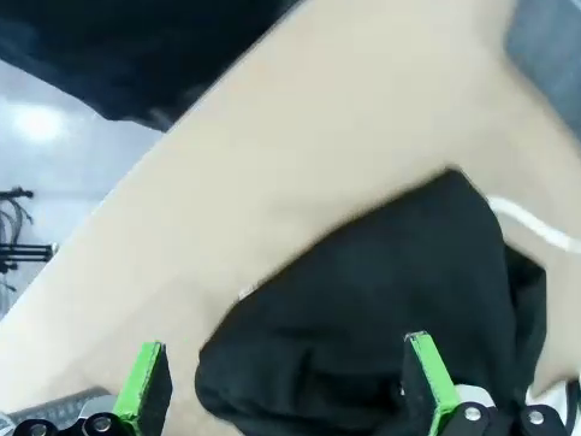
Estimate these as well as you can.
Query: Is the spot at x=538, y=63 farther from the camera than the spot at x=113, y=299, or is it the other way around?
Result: the spot at x=113, y=299
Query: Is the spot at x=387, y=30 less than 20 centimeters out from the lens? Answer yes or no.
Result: no
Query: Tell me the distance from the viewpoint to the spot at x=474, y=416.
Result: 9.1 centimeters
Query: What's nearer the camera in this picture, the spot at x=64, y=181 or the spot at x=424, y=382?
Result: the spot at x=424, y=382
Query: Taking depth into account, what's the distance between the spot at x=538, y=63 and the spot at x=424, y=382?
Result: 25.7 centimeters
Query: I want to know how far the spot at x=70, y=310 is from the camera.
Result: 37.4 centimeters
